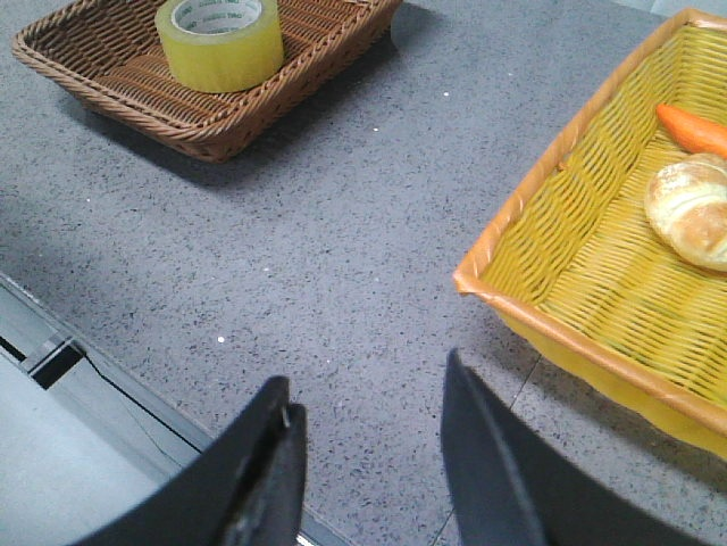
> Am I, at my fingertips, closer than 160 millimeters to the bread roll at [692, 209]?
no
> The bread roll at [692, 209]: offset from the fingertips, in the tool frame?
right by 212 millimeters, down by 28 millimeters, forward by 260 millimeters
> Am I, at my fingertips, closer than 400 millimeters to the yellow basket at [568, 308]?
yes
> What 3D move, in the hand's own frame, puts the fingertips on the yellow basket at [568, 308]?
right by 129 millimeters, down by 85 millimeters, forward by 229 millimeters
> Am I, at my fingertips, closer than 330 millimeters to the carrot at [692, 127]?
no
